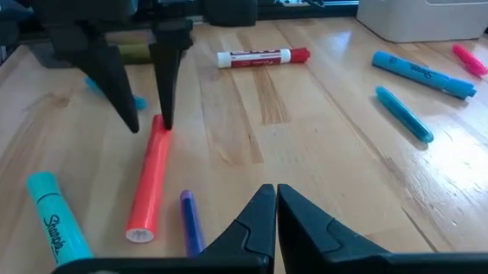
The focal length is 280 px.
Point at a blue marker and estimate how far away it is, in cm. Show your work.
Position in the image: (459, 88)
Opposite edges: (373, 57), (474, 94)
Span in the image = sqrt((474 - 373)^2 + (94 - 57)^2) = 108 px
Actual span ≈ 12.0 cm
Distance from the camera = focal length * actual span / span in the image = 280 * 12.0 / 108 = 31.1 cm
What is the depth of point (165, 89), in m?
0.221
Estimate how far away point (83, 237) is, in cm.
17.1
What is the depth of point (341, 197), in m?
0.213
